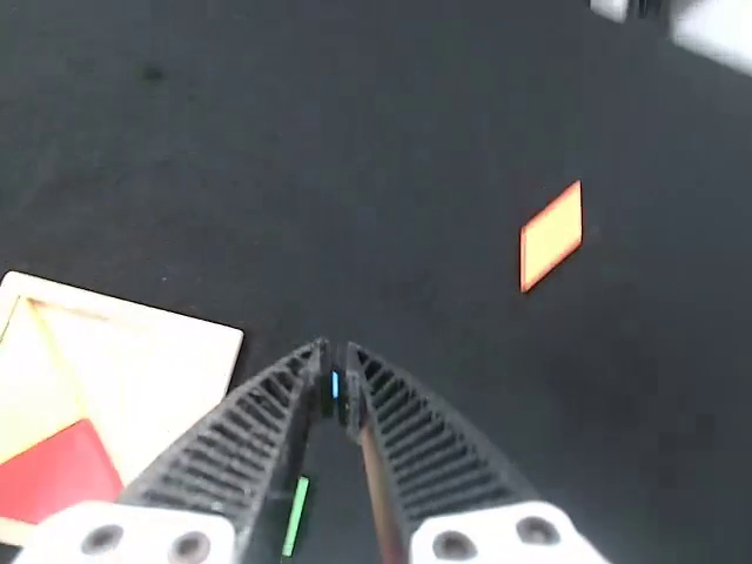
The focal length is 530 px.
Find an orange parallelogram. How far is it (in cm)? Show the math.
Location: (551, 234)
Edge pixels: (534, 217), (568, 256)
Size in the image = sqrt((568 - 534)^2 + (256 - 217)^2) = 52 px
Real size: about 3.0 cm
Depth = focal length * real size / size in the image = 530 * 3.0 / 52 = 30.6 cm
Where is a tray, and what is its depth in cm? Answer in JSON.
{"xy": [142, 354], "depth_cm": 26.8}
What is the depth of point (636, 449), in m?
0.294
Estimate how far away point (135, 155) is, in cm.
28.9
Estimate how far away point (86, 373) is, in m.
0.263
